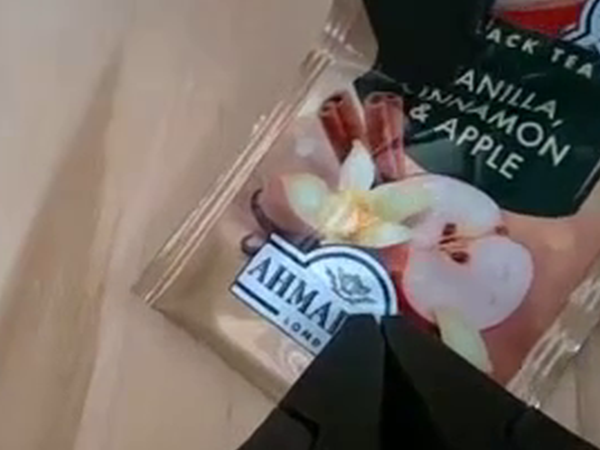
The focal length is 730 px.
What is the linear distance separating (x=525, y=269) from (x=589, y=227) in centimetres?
1.1

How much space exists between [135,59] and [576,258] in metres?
0.084

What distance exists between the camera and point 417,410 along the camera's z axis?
0.255 ft

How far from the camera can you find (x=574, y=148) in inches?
3.98

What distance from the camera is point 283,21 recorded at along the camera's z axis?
0.414 feet

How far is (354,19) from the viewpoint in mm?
119

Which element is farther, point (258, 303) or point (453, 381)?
point (258, 303)

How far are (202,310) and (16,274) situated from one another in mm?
38

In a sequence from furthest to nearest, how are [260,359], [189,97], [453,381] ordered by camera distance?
[189,97], [260,359], [453,381]

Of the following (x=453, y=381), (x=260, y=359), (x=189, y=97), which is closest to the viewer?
(x=453, y=381)

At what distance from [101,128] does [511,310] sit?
0.077 meters

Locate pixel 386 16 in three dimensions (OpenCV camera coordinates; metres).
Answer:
(0.013, -0.031, 0.109)

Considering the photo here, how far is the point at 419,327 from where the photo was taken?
0.098 metres

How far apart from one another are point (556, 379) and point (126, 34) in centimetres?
9.6

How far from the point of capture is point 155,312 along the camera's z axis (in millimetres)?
114

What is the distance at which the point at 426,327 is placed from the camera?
9.9 cm

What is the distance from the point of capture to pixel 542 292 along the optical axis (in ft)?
0.314

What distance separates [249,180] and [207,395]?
0.033m

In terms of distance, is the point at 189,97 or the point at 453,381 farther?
the point at 189,97

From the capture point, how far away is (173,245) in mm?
114

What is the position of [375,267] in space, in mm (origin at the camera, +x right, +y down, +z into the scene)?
(11, 6, 102)

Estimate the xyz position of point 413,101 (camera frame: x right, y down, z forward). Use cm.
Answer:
(1.7, -1.9, 11.0)

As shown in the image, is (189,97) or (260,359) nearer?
(260,359)
